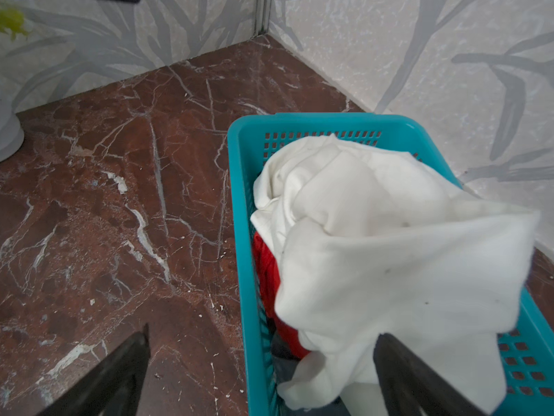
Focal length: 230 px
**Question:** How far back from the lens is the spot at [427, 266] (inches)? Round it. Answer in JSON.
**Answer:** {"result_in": 5}

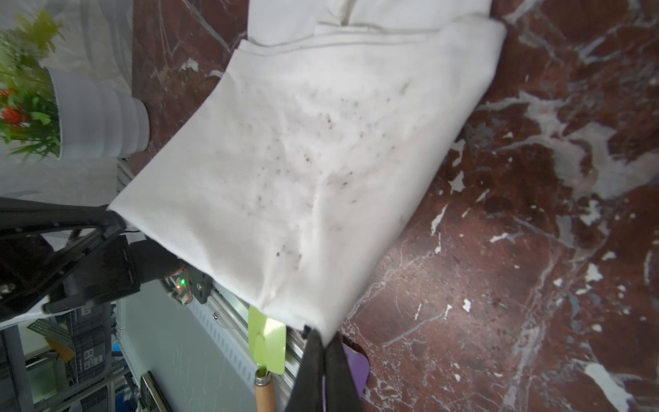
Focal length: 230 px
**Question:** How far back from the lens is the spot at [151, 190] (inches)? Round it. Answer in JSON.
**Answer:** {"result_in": 7}

